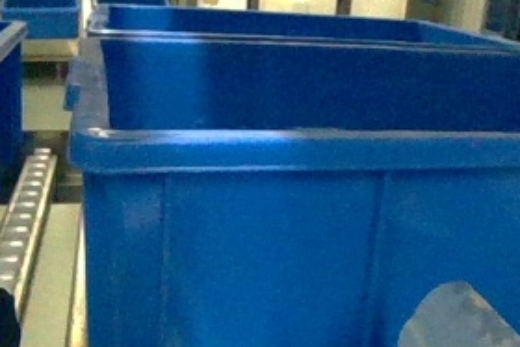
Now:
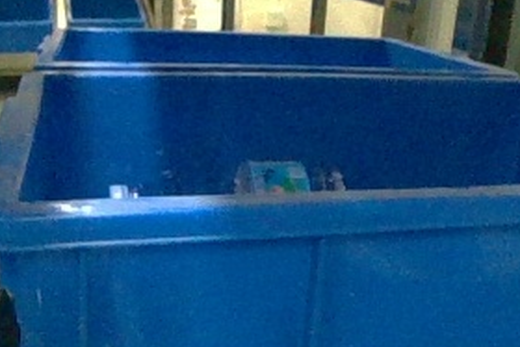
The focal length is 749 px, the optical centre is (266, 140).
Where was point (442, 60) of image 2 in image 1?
[476, 38]
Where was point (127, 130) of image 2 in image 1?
[175, 96]
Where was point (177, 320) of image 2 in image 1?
[250, 245]
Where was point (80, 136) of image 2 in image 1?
[132, 100]
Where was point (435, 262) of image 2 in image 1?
[489, 200]
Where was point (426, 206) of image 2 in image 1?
[483, 145]
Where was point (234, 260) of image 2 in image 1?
[305, 191]
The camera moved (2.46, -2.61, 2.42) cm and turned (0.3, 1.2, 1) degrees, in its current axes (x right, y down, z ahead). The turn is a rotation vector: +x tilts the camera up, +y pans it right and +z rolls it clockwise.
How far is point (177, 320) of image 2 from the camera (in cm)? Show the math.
Match in image 1: (250, 245)
Lens distortion: small
Corrected for the turn = (250, 245) rotated by (-0.3, -1.2, -1) degrees = (236, 249)
Parallax in y = 249 - 320 = -71 px
Pixels from centre = 249 - 140 = 109 px
Depth = (focal length × move down - pixels from centre × move ahead) / parallax = (749 × (-2.61) - 109 × 2.42) / (-71) = (-1954.89 - 263.78) / (-71) = -2218.67 / (-71) = 31.2 cm
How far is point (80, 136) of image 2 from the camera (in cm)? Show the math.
Match in image 1: (132, 100)
Lens distortion: small
Corrected for the turn = (132, 100) rotated by (-0.3, -1.2, -1) degrees = (115, 106)
Parallax in x = 115 - 80 = 35 px
Pixels from centre = 115 - 266 = -151 px
Depth = (focal length × move right - pixels from centre × move ahead) / parallax = (749 × 2.46 - (-151) × 2.42) / 35 = (1842.54 - (-365.42)) / 35 = 2207.96 / 35 = 63.1 cm
